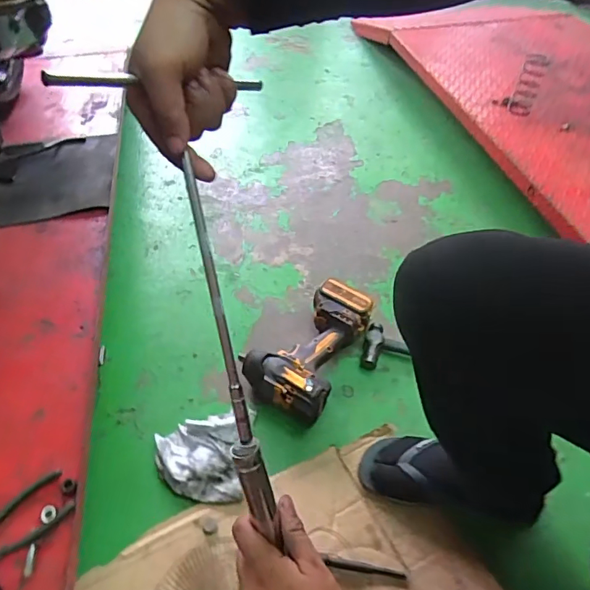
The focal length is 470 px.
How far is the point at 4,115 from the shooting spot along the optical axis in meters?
1.281

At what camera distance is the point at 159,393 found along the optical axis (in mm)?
862

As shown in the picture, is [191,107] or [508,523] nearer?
[191,107]

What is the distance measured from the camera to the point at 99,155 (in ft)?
3.791

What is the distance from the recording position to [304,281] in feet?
3.450

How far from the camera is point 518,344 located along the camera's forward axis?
55.9cm

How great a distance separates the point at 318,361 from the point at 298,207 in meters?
0.506

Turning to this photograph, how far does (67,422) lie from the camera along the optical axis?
2.186ft

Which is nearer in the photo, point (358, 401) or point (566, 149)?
point (358, 401)

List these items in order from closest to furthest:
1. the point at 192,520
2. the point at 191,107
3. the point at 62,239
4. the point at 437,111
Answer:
1. the point at 191,107
2. the point at 192,520
3. the point at 62,239
4. the point at 437,111

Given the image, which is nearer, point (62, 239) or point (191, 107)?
point (191, 107)

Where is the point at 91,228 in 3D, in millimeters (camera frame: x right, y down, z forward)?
(-417, -137, 920)

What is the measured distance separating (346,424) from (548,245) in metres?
0.490

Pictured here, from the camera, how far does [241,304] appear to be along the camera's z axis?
100.9 centimetres

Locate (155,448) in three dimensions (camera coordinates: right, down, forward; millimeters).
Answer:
(-234, 252, 783)

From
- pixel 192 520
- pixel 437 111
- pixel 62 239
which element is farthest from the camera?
pixel 437 111

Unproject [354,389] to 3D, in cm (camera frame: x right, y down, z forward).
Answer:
(10.5, 16.8, 87.5)

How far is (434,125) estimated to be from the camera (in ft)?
4.967

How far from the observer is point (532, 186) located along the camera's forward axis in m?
1.067

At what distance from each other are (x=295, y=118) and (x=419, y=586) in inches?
51.61

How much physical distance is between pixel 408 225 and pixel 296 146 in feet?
1.469

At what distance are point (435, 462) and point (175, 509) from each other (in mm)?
406

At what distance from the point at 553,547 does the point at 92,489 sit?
70.0 cm
